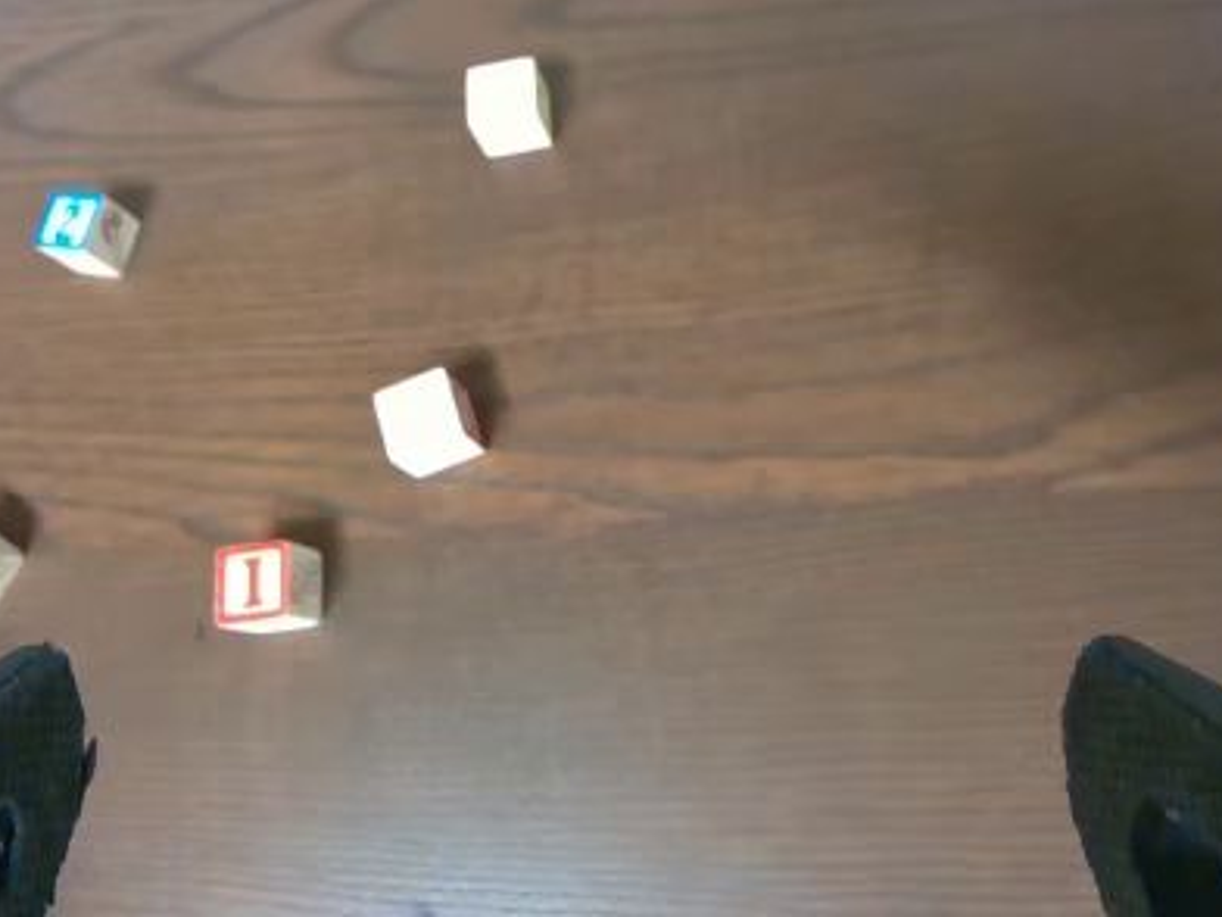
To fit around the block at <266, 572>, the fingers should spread 4cm.
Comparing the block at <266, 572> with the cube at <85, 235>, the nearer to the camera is the block.
